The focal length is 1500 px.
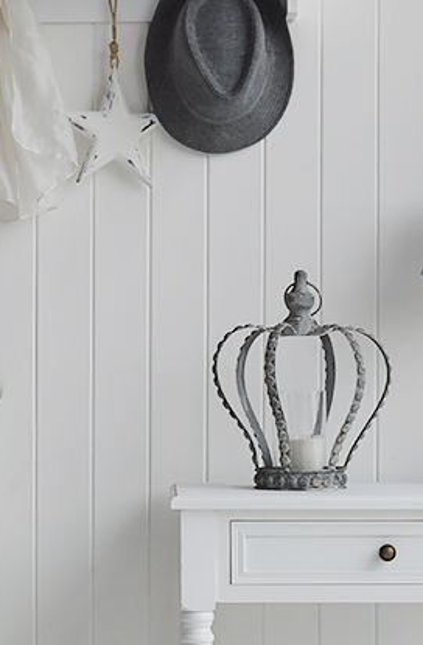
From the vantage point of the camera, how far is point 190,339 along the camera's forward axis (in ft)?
8.56

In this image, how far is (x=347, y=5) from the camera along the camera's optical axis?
262 centimetres

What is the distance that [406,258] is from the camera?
8.57 ft

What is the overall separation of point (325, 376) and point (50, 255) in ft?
1.72

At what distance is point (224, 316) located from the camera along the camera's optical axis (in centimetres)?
261

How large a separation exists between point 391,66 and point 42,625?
1148mm

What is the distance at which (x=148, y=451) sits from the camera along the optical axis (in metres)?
2.61

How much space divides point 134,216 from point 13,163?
0.23 meters

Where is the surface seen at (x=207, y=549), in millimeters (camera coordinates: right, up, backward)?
(-6, -341, -2256)

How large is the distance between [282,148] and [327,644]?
864 millimetres

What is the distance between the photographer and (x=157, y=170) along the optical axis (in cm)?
261

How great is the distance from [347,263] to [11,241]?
0.59 m

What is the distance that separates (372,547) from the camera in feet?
7.44

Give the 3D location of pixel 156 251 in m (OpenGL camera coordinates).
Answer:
(-0.10, 0.12, -2.61)

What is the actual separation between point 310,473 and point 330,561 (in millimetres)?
163

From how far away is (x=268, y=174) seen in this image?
2615 millimetres

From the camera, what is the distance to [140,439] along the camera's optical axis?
8.55 feet

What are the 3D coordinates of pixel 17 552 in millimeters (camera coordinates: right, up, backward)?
(-336, -399, -2607)
